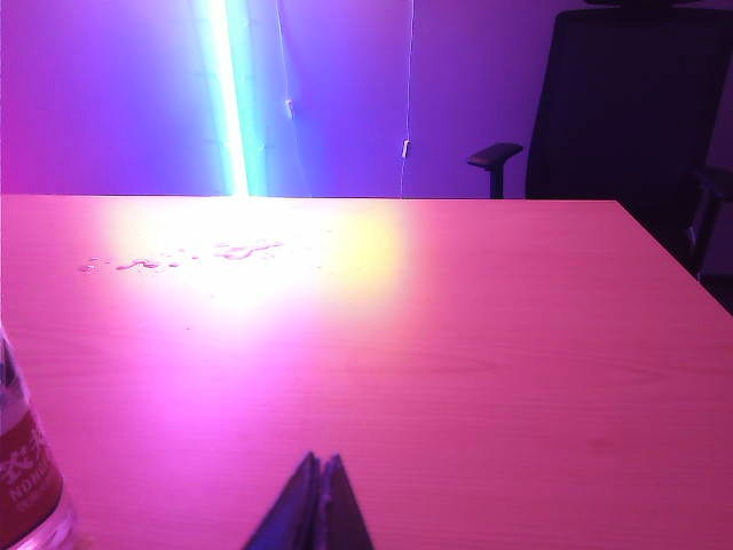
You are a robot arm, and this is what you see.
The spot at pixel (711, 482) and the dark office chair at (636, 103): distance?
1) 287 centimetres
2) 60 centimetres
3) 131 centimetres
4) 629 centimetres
3)
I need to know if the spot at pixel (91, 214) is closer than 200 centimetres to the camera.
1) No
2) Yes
2)
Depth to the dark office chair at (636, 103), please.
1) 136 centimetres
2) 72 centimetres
1)
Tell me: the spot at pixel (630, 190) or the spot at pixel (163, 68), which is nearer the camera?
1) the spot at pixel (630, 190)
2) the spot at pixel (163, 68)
1)
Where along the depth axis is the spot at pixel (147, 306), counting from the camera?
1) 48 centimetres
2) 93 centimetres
1)
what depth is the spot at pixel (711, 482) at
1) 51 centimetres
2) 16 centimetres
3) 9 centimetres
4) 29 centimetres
4)
